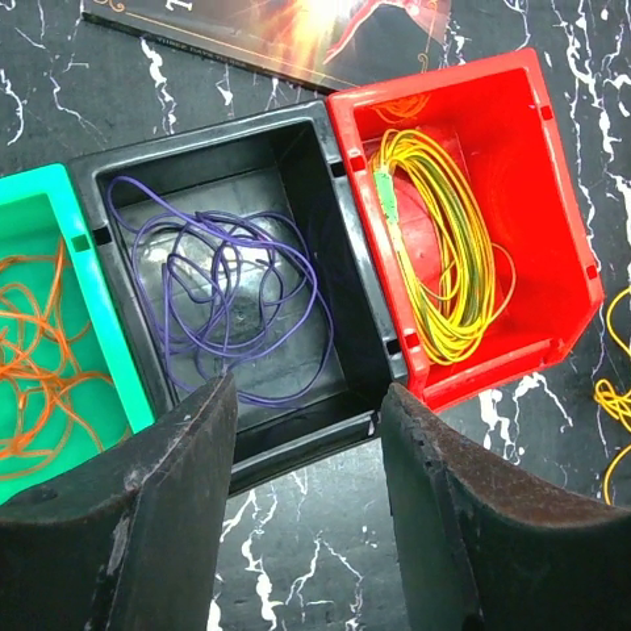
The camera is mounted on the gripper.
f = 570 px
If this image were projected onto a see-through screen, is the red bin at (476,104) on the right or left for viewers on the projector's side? right
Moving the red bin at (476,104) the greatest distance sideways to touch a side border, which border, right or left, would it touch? left
